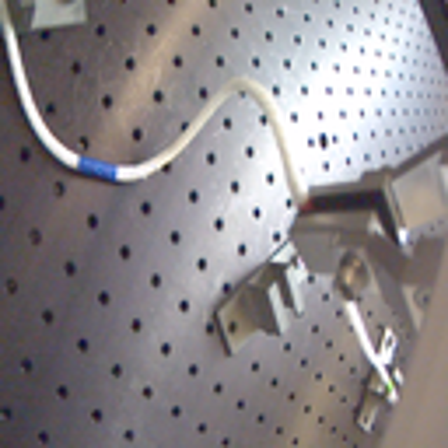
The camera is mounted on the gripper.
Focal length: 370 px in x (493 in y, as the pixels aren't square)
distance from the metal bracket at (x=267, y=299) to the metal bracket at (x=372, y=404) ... 20.9 cm.
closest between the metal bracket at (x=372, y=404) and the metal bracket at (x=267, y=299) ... The metal bracket at (x=267, y=299).
